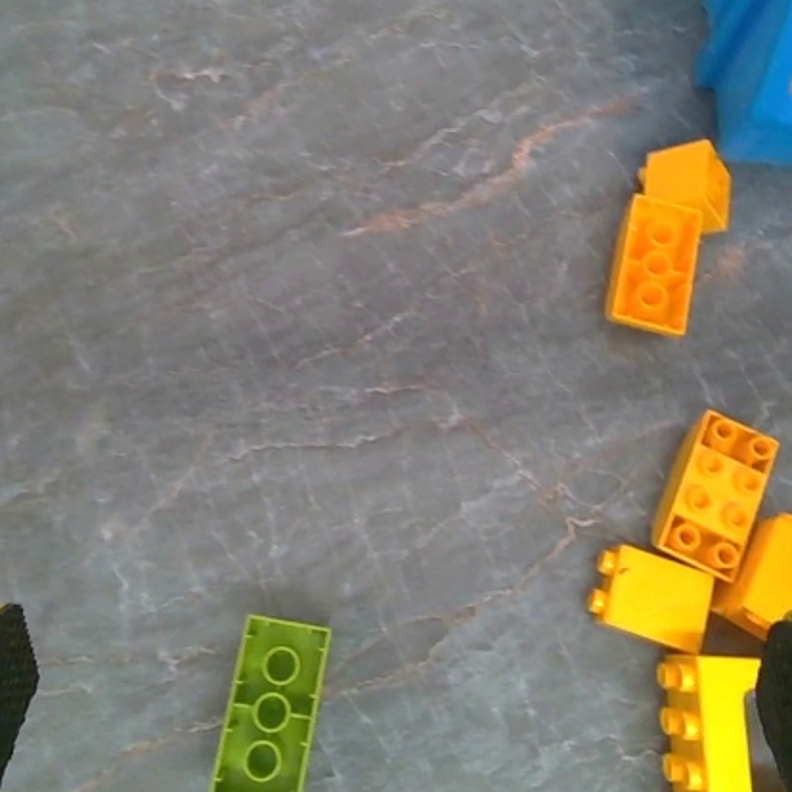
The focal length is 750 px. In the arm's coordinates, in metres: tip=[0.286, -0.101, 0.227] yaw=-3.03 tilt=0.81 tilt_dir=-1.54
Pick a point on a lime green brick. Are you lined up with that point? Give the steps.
Lime green brick: at (284, 657)
Going straight down, the gripper lands at: (357, 642)
Offset right in the image: about -0.028 m
Offset up in the image: about -0.005 m
Image right, in the arm's axes = (cos(yaw), sin(yaw)) = (cos(-3.03), sin(-3.03)) = (-0.994, -0.111)
Image up, in the arm's axes = (-sin(yaw), cos(yaw)) = (0.111, -0.994)
Move = offset right * image right + offset up * image up = -0.028 * (-0.994, -0.111) + (-0.005) * (0.111, -0.994) = (0.027, 0.008) m
Goal = tip + move = (0.286, -0.101) + (0.027, 0.008) = (0.313, -0.093) m
Length of the move = sqrt(0.027^2 + 0.008^2) = 0.028 m
Lined up (within 0.02 m)? 0.028 >= 0.02, so no
